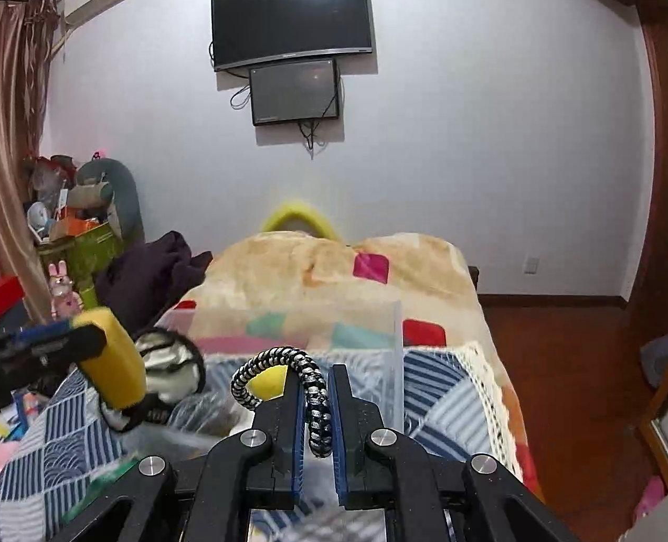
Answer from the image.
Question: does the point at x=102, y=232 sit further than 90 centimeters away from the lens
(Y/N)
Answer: Y.

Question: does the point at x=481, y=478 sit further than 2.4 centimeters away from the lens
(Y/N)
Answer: Y.

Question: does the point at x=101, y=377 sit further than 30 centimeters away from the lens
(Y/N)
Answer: N.

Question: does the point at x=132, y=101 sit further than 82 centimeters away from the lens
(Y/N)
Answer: Y.

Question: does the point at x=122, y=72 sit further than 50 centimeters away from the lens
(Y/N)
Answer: Y.

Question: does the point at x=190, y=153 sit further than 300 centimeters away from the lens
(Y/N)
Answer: N.

